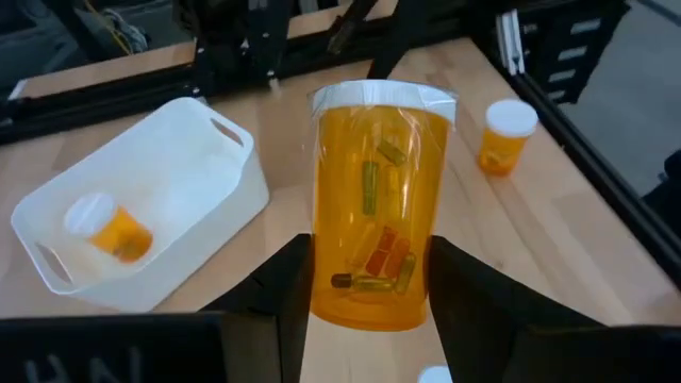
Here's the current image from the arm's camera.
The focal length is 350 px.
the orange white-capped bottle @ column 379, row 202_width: 1.4 inches.
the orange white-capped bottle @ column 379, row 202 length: 2.7 inches.
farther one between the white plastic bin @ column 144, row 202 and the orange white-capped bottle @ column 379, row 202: The white plastic bin.
